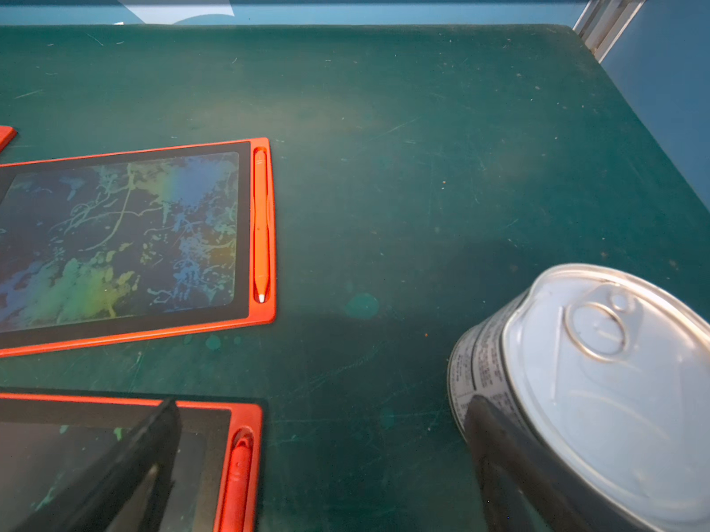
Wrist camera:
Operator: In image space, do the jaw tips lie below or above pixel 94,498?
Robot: above
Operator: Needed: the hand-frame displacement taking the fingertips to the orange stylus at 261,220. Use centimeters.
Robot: left: 4.0 cm / up: 1.2 cm / forward: 13.1 cm
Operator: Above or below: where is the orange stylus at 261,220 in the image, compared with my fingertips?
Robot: above
